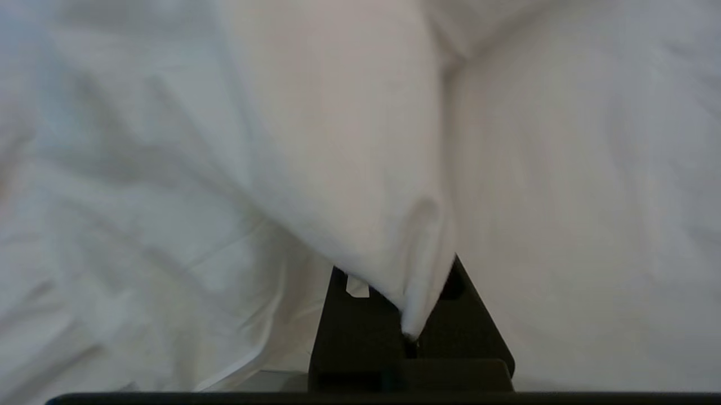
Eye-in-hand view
Which is nearest the camera out of the spot at pixel (664, 334) and the spot at pixel (547, 110)? the spot at pixel (664, 334)
How far back from the lens is the spot at pixel (655, 27)? Measure in inches. about 11.0 in
Estimate how far from the lens the spot at pixel (566, 258) is. Measure in inches. about 10.5 in
distance from camera to the spot at pixel (621, 289)? Measure in inches. about 9.8 in
What is the Euclidean distance between the spot at pixel (621, 289) and the spot at pixel (664, 334)? Measure in inches. about 1.4 in
